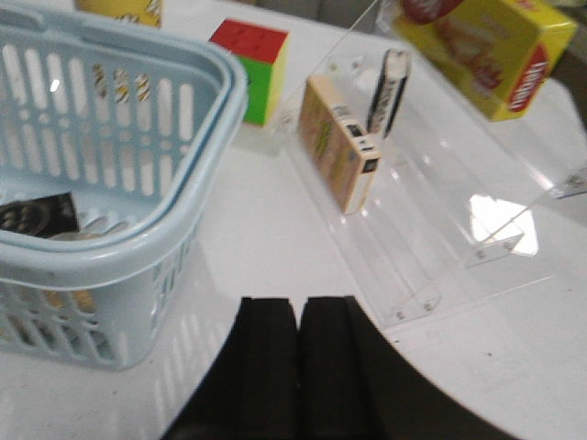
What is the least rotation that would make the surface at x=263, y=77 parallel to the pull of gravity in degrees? 1
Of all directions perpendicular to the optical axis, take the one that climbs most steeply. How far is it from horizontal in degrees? 43
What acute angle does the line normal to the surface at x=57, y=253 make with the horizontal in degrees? 88
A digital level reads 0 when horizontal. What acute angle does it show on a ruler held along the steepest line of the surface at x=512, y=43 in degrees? 89
